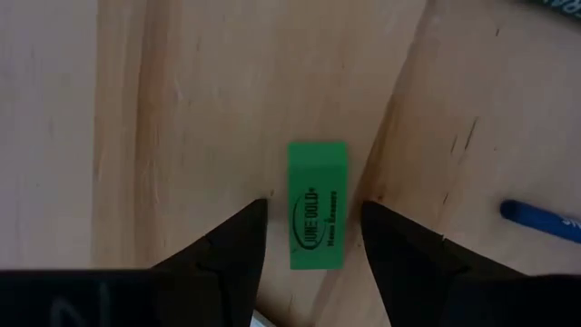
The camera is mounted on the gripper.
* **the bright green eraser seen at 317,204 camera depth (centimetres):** 10.0
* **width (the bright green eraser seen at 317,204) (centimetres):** 2.0
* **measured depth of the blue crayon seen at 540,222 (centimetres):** 10.8
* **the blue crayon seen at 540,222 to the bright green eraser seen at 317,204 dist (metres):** 0.085
